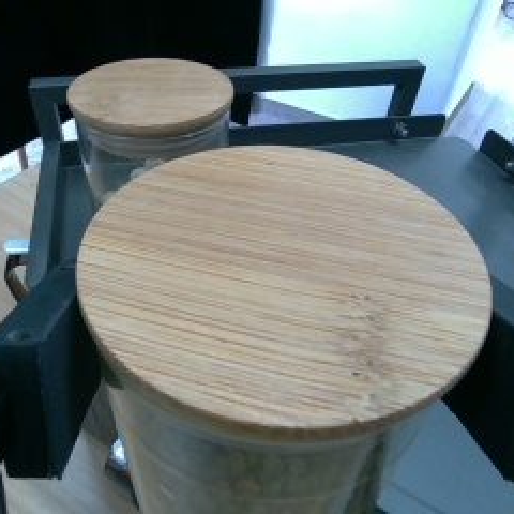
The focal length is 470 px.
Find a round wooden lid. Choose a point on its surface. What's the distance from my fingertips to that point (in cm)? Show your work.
Where the fingertips would meet: pixel (257, 285), depth ≈ 11.2 cm
Round wooden lid: pixel (140, 97), depth ≈ 17.3 cm
Ahead = object depth − fingertip depth = 17.3 − 11.2 = 6.1 cm
Right of the fingertips ≈ -3.8 cm
Down from the fingertips ≈ -6.6 cm
Distance = √(ahead² + right² + down²) = √(6.1² + (-3.8)² + (-6.6)²) = 9.8 cm
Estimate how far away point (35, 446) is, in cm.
6.9
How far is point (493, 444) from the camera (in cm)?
7.3
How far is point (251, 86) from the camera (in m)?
0.278
